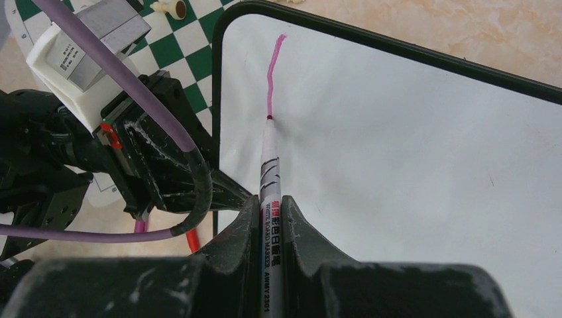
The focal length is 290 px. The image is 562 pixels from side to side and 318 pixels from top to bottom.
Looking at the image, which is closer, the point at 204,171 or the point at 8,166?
the point at 204,171

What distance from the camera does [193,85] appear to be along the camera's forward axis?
0.375 meters

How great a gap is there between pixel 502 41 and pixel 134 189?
17.09 inches

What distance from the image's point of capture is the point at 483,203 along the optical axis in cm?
17.8

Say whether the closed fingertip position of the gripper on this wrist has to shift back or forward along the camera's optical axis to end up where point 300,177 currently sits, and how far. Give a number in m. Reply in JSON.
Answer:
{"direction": "forward", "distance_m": 0.055}

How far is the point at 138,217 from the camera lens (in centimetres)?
22.6

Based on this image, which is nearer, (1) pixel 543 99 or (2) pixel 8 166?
(1) pixel 543 99

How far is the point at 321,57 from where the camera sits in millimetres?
133

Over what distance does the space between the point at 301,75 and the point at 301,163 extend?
0.067 m

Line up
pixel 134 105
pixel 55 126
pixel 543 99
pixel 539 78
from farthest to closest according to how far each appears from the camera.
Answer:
1. pixel 539 78
2. pixel 55 126
3. pixel 134 105
4. pixel 543 99

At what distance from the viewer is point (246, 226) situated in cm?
9.6

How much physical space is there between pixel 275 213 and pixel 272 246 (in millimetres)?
18

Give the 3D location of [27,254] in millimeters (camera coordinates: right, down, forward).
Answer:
(-356, 131, 397)

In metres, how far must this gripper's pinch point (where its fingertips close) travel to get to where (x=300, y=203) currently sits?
0.081

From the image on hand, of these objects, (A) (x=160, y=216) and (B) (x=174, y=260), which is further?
(A) (x=160, y=216)

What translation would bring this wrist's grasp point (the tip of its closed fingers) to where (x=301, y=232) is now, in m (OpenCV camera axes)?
(0.010, 0.002, -0.057)

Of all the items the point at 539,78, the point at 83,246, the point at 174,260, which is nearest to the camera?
the point at 174,260

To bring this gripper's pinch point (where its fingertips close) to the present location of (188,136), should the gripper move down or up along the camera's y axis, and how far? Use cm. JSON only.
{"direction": "up", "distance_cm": 3.1}

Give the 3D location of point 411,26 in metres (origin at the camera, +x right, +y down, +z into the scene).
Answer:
(0.162, -0.167, 0.352)

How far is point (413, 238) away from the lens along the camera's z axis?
226mm

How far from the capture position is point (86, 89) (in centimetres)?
15.8

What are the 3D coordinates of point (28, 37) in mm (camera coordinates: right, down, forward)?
(-352, -172, 393)

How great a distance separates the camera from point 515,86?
0.119 m

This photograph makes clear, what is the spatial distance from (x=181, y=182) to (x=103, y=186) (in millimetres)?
236

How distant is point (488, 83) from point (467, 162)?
5.1 cm

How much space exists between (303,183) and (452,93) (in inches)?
4.39

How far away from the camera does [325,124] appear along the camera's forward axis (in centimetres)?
16.1
